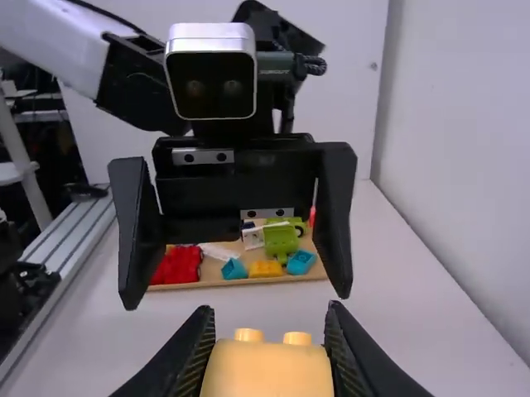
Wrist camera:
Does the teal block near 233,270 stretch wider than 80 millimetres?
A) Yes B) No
B

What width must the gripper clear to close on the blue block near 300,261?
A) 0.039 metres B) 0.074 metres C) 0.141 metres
A

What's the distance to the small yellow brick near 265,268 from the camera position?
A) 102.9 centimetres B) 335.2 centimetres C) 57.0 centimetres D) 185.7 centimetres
C

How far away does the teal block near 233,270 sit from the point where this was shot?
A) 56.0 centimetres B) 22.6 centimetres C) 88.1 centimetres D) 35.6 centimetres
A

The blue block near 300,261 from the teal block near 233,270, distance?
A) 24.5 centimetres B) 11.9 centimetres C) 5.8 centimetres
B

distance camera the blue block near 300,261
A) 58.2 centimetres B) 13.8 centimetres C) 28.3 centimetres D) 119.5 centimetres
A

